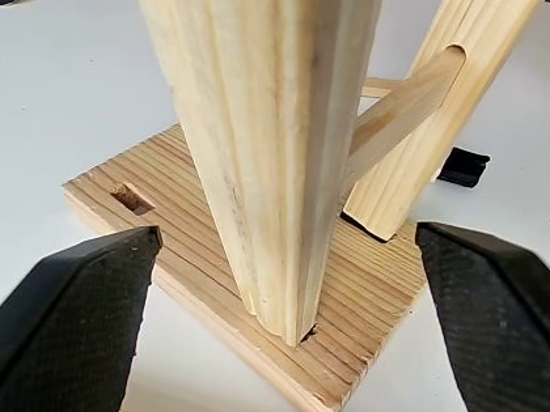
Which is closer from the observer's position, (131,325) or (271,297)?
(131,325)

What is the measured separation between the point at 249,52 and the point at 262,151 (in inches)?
0.92

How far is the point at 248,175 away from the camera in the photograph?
0.322 ft

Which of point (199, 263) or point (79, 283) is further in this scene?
point (199, 263)

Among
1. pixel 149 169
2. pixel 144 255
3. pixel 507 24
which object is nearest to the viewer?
pixel 144 255

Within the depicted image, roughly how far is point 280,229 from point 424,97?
0.330ft

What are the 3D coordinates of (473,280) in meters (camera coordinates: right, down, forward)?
(0.037, 0.014, 0.073)

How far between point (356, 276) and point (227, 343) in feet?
0.28

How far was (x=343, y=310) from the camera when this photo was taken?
0.726ft

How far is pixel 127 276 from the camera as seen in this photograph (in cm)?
8.2

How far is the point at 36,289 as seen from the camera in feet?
0.21

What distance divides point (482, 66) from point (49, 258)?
0.18 m

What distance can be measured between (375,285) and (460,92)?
0.11 meters

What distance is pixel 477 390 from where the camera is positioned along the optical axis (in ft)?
0.23

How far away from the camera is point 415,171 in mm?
218

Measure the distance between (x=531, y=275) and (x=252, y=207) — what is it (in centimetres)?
6.7

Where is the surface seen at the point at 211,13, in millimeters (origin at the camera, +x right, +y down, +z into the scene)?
(-11, -34, 70)

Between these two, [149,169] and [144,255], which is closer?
[144,255]

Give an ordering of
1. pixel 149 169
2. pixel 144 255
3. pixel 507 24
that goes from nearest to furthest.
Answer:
pixel 144 255 → pixel 507 24 → pixel 149 169

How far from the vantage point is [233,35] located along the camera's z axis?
7.1 centimetres

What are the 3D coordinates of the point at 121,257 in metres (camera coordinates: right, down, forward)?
(-0.031, 0.010, 0.080)

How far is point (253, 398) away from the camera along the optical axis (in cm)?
21.1

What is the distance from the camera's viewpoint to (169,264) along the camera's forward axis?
0.24 m
